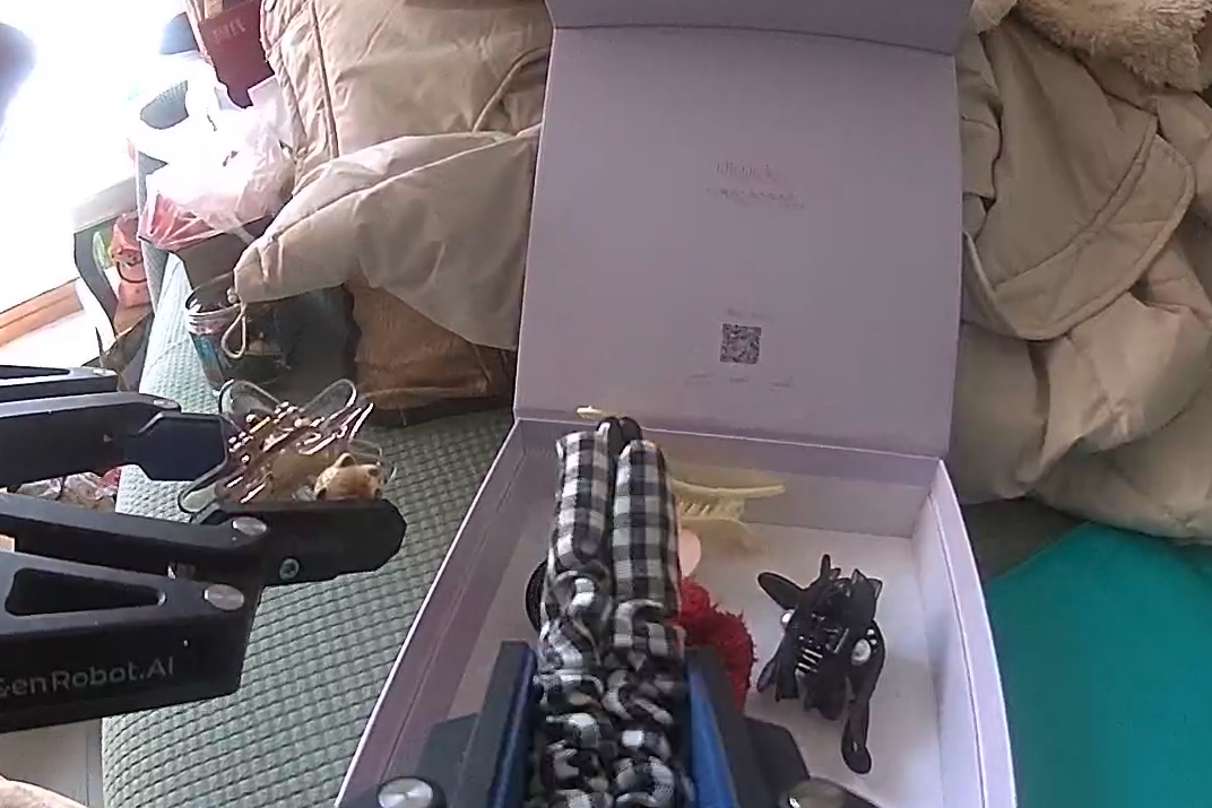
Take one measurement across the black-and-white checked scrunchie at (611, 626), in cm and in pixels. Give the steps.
Physical size ≈ 2.5 cm
Edge pixels: (536, 686), (688, 676)
Size in the image = sqrt((688 - 536)^2 + (686 - 676)^2) = 152 px
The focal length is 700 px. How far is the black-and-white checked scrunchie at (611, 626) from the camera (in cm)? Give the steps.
Distance = focal length * physical size / size in the image = 700 * 2.5 / 152 = 11.5 cm
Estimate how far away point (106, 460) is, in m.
0.152
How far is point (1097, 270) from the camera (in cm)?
33.6
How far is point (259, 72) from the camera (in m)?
0.742
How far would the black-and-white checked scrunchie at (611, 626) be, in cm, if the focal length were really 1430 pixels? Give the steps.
Distance = focal length * physical size / size in the image = 1430 * 2.5 / 152 = 23.5 cm
